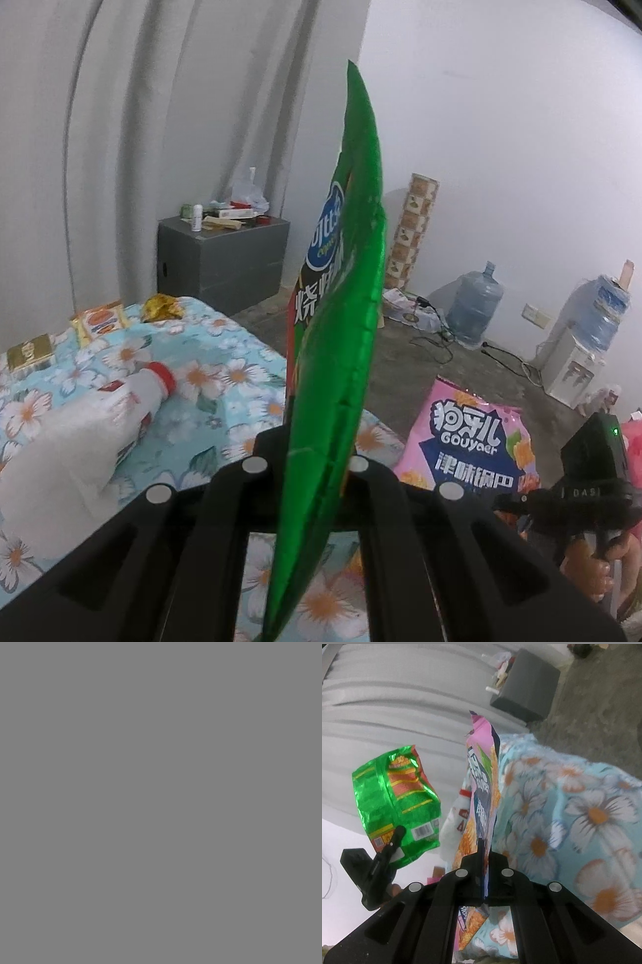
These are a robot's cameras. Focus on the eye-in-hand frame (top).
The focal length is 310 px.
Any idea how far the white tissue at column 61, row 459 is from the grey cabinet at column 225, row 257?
Roughly 3.7 feet.

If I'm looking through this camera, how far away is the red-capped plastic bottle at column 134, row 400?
About 0.7 feet from the camera.

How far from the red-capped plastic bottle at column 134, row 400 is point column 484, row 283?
approx 5.5 feet

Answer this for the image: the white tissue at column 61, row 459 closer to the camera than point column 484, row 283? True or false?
true

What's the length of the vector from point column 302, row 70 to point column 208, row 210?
Roughly 3.0 feet.

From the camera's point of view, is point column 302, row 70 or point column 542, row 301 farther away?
That's point column 542, row 301.

